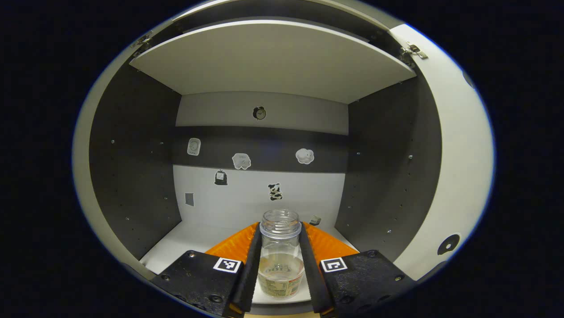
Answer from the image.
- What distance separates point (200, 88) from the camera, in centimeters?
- 27.0 centimeters
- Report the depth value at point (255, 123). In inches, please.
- 12.3 inches
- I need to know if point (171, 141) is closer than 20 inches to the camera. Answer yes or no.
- yes
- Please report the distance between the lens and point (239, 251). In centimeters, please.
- 8.2 centimeters
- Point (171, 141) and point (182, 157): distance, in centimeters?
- 5.9 centimeters
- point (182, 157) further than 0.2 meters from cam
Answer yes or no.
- yes
